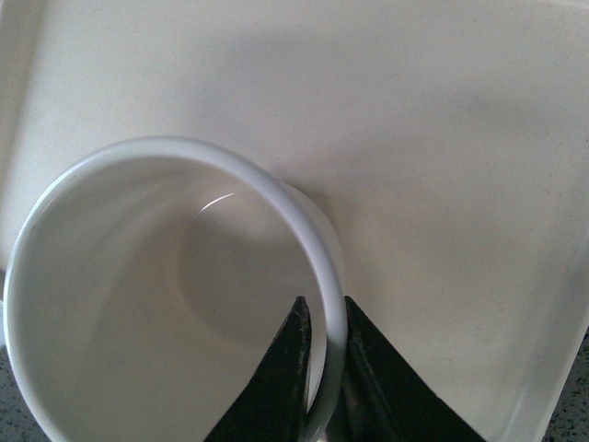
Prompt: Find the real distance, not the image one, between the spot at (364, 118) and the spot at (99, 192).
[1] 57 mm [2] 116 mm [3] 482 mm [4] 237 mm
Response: [2]

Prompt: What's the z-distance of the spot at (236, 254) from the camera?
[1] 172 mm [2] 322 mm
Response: [1]

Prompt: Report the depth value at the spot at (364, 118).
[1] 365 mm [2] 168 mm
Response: [2]

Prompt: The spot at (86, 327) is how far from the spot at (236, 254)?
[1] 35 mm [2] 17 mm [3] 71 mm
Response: [3]

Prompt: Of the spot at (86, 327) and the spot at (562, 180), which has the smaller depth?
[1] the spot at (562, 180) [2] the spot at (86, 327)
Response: [2]

